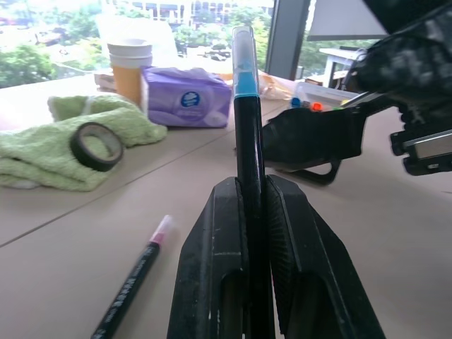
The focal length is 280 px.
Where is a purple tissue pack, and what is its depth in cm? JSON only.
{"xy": [191, 98], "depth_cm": 36.4}
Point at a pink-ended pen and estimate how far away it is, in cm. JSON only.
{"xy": [116, 311], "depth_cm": 15.9}
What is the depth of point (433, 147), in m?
0.139
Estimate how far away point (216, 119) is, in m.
0.391
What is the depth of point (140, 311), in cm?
16.7
